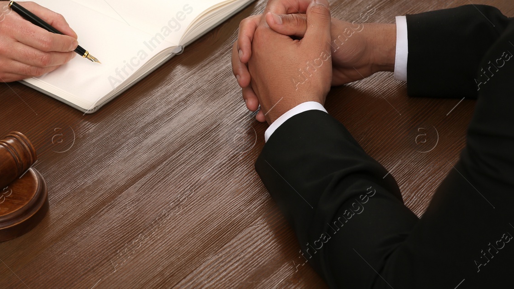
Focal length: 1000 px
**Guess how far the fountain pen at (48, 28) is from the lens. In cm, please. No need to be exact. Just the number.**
104

